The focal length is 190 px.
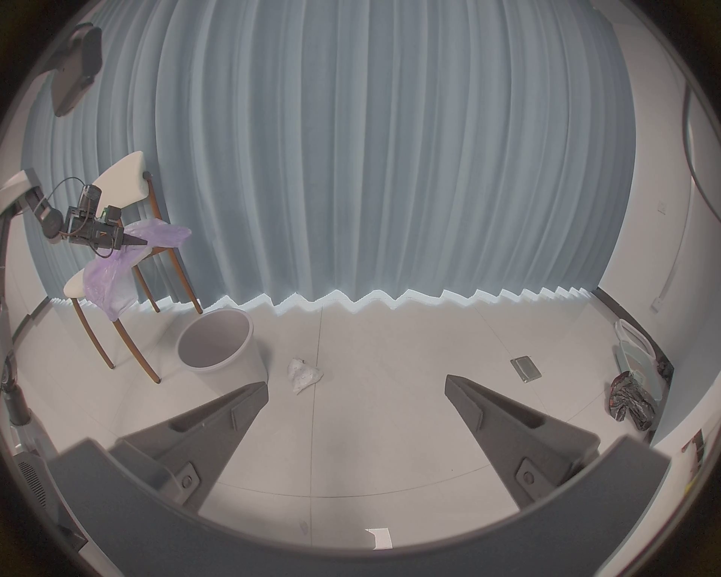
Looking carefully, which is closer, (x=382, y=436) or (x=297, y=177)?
(x=382, y=436)

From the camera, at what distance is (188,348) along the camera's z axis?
1.380 feet

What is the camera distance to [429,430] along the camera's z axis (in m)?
0.455

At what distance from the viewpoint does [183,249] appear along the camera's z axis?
653mm

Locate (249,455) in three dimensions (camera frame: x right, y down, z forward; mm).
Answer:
(-293, 444, 373)

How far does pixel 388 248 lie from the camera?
0.804 meters

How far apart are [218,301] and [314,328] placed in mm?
572

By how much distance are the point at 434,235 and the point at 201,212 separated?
1.030 metres

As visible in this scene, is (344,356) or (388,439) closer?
(388,439)

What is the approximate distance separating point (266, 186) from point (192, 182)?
36.6cm

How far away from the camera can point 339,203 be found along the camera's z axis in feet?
2.289

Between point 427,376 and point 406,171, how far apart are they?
0.727m

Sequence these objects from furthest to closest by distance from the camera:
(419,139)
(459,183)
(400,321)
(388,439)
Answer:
(400,321) → (459,183) → (419,139) → (388,439)

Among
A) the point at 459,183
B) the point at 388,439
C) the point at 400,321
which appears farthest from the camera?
the point at 400,321

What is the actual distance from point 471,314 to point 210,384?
105.3cm

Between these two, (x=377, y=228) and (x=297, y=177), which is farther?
(x=377, y=228)

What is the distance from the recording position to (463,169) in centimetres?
60.5

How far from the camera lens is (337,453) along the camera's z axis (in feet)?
1.341

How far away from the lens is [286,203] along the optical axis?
2.275 feet

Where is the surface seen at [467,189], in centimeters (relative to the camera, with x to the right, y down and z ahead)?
(43.0, -39.5, 64.8)

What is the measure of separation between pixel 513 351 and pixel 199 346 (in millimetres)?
1152

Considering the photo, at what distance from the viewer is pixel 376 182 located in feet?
2.096

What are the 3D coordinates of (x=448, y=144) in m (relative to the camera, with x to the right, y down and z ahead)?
(0.327, -0.531, 0.563)
